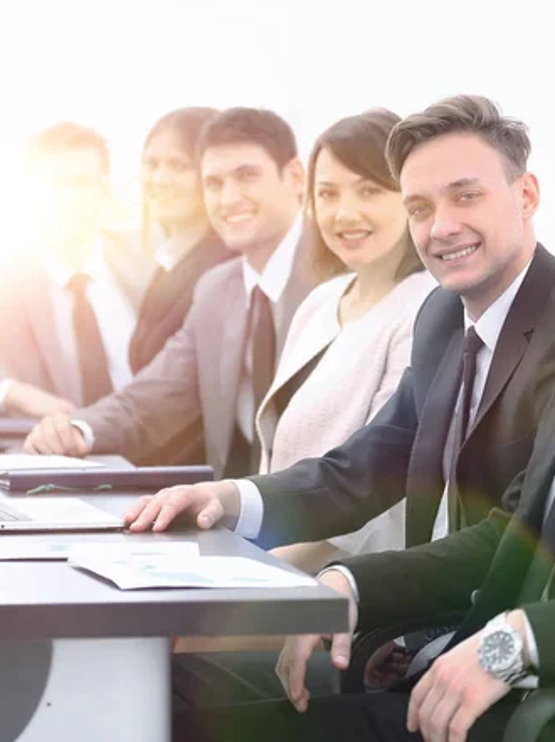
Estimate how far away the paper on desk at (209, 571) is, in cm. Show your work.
Edge pixels: (90, 574), (302, 574)
Real span ≈ 24.6 cm
Apparent span = 302 - 90 = 212 px
Focal length ≈ 1420 px
Distance from the camera = focal length * real span / apparent span = 1420 * 24.6 / 212 = 164.8 cm
